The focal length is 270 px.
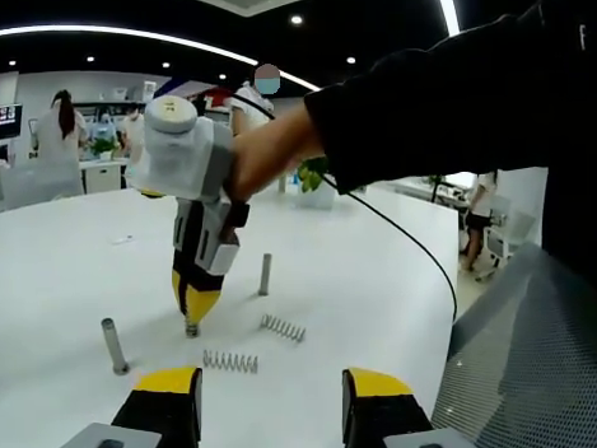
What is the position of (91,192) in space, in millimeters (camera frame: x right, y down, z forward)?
(-2106, -374, 2151)

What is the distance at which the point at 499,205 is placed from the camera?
3620mm

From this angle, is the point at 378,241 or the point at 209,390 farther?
the point at 378,241

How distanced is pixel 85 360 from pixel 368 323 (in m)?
0.33

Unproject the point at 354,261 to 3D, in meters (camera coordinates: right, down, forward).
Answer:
(0.112, 0.073, 0.525)

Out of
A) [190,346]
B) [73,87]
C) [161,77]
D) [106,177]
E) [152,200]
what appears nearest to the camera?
[190,346]

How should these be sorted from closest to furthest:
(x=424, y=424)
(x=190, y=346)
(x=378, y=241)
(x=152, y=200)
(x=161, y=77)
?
(x=424, y=424), (x=190, y=346), (x=378, y=241), (x=152, y=200), (x=161, y=77)

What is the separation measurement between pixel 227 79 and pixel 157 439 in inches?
266.87

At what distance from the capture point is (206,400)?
178 mm

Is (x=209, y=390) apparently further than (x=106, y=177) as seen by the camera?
No

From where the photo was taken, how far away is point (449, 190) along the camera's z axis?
309.9 centimetres

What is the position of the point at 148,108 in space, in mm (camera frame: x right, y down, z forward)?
(-99, -80, 149)

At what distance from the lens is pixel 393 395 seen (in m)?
0.08

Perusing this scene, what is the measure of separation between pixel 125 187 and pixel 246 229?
2595mm

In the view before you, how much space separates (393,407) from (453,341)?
327 millimetres

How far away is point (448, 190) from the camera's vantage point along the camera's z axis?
3109 millimetres

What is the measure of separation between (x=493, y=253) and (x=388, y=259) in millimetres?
2615

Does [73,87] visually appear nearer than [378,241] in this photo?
No

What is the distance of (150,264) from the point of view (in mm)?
393

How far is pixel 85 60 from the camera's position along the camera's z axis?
3181 millimetres

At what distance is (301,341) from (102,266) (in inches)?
13.34

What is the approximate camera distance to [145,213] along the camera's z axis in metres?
0.67

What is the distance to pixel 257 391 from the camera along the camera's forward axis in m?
0.20
